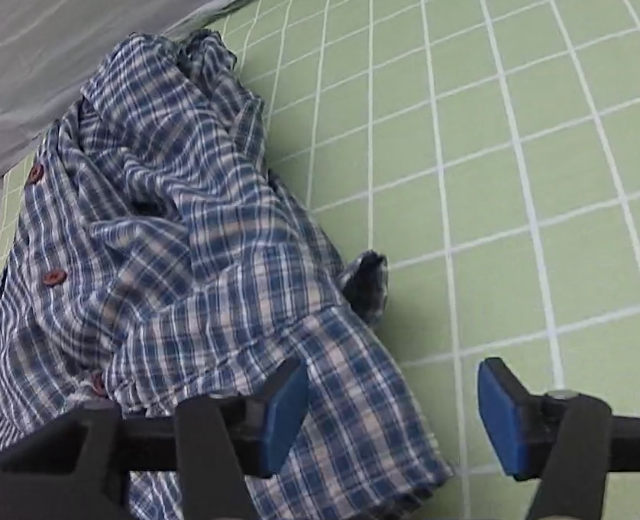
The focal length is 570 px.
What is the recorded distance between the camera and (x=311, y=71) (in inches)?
14.38

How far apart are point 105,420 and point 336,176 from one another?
0.759 ft

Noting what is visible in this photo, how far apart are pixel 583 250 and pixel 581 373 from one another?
0.160 feet

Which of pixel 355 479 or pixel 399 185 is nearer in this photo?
pixel 355 479

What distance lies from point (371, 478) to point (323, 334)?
1.73 inches

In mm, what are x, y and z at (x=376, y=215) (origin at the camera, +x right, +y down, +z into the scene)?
(27, -21, 272)

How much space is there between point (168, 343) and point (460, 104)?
0.183m

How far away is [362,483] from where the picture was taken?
14.5cm

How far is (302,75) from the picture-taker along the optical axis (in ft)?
1.209

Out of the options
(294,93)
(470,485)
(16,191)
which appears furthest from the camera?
(16,191)

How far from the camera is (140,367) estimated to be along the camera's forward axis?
0.188 meters

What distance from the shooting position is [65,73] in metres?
0.571

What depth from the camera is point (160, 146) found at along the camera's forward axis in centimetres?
25.7

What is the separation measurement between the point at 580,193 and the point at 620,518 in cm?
12.8

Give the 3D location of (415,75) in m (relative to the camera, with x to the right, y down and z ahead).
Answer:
(0.052, -0.103, 0.303)

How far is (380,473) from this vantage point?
0.145 m

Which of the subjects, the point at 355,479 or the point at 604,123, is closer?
the point at 355,479

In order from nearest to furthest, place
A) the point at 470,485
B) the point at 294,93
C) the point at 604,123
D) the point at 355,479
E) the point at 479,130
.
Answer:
1. the point at 355,479
2. the point at 470,485
3. the point at 604,123
4. the point at 479,130
5. the point at 294,93

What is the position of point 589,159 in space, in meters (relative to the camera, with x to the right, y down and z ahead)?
(0.112, -0.041, 0.217)

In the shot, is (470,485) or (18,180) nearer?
(470,485)

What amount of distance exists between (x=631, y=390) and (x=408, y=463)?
0.085 metres

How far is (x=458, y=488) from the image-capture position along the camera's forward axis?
189mm

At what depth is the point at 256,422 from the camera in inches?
3.72
